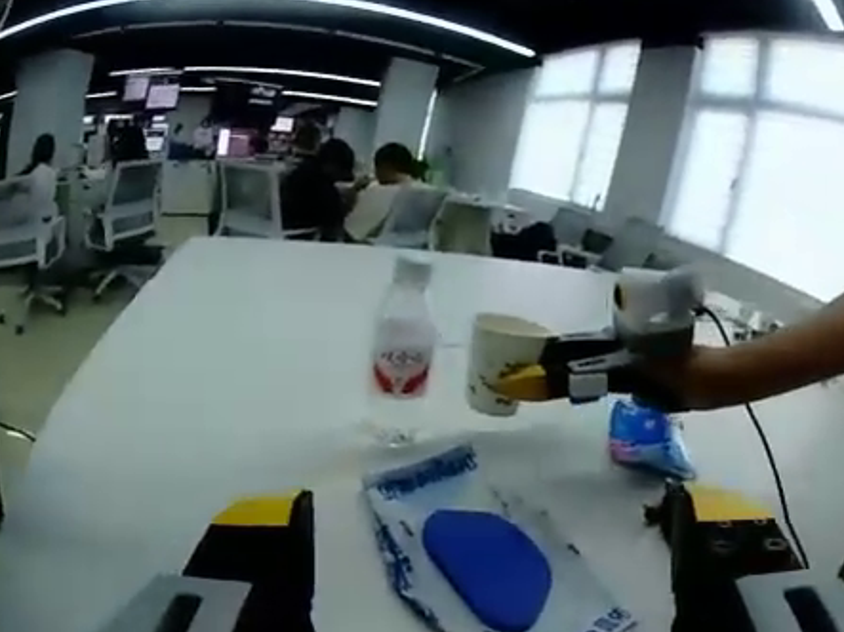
**If the bottle at (x=402, y=347) were slid straight toward the small blue wrapper at (x=652, y=436), would it move left or right across the image?**
right

**To drag the cup at (x=498, y=364) away from the small blue wrapper at (x=652, y=436), should I pull it leftward in the picture?**
yes

